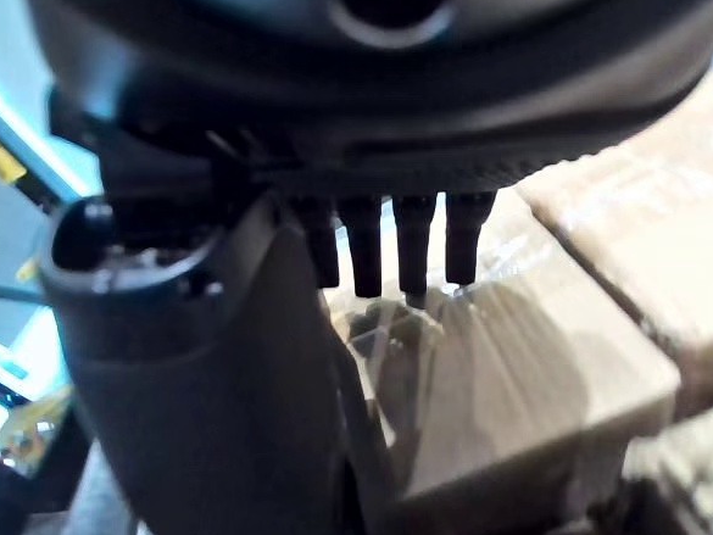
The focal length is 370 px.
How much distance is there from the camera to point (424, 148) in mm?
56

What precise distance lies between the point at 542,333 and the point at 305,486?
0.091 m

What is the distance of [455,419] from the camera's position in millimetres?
109

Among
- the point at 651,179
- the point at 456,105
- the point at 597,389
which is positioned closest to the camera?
the point at 456,105

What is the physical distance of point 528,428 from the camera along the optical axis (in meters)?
0.101

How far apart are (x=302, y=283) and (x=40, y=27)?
0.159ft

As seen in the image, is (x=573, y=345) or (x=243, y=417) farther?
(x=573, y=345)

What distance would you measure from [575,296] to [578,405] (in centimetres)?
3.9

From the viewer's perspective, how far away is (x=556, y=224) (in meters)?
0.151

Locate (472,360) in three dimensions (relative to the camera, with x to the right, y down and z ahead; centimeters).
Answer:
(3.8, 3.1, 12.1)

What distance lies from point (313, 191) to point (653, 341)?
11.2 cm

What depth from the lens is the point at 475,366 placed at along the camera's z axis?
119 millimetres

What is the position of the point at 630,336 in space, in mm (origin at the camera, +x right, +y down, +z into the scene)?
(83, 21, 111)

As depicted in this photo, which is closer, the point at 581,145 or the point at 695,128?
the point at 581,145

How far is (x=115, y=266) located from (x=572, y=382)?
0.116 meters

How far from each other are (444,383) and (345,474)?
5.1 centimetres

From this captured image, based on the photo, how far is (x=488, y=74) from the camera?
0.157 ft

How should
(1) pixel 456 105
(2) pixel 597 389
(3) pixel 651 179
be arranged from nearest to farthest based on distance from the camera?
(1) pixel 456 105 < (2) pixel 597 389 < (3) pixel 651 179

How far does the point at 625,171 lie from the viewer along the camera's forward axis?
0.511ft

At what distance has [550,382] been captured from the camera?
10.9cm

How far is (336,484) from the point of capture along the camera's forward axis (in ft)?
0.239

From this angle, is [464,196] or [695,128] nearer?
[464,196]

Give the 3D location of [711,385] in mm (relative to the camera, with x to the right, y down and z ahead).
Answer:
(104, 35, 107)
